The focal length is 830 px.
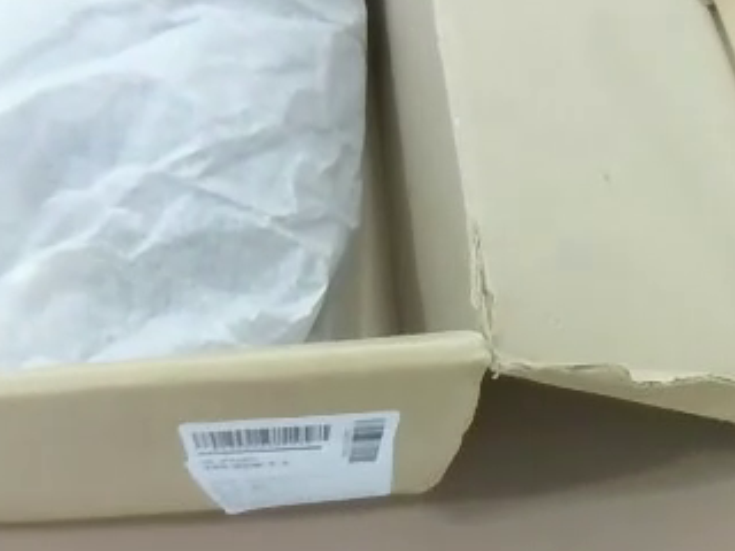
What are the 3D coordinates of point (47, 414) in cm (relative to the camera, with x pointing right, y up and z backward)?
(-6.8, -2.8, -16.5)

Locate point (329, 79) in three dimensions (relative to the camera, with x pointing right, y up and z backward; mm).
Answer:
(-13, 63, -264)

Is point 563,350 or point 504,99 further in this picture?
point 504,99

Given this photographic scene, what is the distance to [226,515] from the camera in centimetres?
26.2

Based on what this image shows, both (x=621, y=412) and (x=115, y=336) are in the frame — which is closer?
(x=115, y=336)

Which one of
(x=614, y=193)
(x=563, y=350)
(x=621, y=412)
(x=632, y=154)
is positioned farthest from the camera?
(x=621, y=412)

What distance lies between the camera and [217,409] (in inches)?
6.67

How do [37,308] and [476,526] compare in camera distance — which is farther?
[476,526]

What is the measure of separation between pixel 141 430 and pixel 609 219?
0.131 meters

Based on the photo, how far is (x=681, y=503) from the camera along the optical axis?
27.3cm

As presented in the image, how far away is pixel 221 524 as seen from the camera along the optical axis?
0.854ft

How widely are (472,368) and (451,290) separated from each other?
2.8 cm

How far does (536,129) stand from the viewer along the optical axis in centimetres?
21.3

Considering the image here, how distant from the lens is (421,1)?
22.2 cm

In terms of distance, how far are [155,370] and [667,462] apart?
19.8 centimetres

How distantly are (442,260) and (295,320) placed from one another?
0.129ft

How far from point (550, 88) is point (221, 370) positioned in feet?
0.417

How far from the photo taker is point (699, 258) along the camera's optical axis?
0.814 feet

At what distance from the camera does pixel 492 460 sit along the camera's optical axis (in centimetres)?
27.6

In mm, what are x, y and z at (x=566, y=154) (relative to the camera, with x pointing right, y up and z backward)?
(52, 33, -216)

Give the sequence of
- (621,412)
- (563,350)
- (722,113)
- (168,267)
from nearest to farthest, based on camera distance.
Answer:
(563,350) < (168,267) < (621,412) < (722,113)

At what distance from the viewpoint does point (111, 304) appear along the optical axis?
19.6 cm

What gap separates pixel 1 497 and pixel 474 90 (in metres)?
0.173
